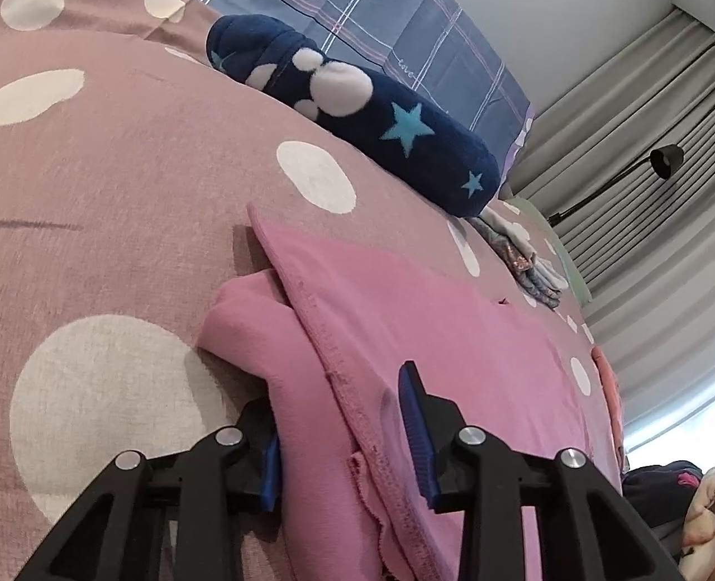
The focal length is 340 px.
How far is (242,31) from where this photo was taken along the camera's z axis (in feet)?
0.849

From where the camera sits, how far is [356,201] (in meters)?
0.234

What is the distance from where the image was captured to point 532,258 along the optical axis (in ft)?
1.500

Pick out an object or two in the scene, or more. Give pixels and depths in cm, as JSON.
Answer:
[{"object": "bed", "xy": [77, 201], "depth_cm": 9.1}]

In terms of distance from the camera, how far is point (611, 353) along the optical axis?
3.648 ft

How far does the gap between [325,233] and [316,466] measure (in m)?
0.128

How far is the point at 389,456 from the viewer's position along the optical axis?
0.099m

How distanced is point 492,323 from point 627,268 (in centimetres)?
129.5

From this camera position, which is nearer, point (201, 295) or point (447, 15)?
point (201, 295)

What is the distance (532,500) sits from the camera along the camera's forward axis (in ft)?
0.211

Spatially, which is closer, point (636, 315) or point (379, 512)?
point (379, 512)

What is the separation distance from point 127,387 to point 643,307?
1555 mm

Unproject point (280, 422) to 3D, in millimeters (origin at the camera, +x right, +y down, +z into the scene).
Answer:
(-22, 37, 90)

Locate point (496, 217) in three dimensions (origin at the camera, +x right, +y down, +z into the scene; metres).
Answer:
(0.217, -0.113, 0.497)

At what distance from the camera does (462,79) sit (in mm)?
947

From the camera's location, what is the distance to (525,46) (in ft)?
3.475

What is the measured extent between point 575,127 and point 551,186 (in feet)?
1.173

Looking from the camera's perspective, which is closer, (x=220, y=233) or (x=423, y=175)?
(x=220, y=233)
